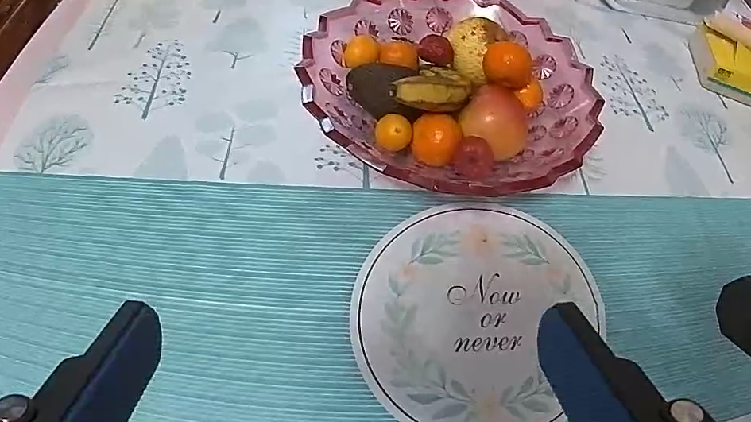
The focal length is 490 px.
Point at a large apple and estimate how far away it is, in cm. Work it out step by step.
Position in the image: (494, 120)
Opposite edges: (470, 101), (526, 143)
Size in pixels = sqrt((526 - 470)^2 + (143 - 101)^2) = 70 px
Physical size: about 6.0 cm
Distance = focal length * physical size / size in pixels = 490 * 6.0 / 70 = 42.0 cm
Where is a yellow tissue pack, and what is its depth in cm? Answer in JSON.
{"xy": [737, 64], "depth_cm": 47.9}
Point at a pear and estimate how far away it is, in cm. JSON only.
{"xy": [470, 35], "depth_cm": 44.3}
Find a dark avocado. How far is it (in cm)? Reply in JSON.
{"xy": [375, 88], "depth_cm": 42.3}
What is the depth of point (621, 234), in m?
0.393
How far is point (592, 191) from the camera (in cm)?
42.2
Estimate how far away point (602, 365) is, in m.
0.082
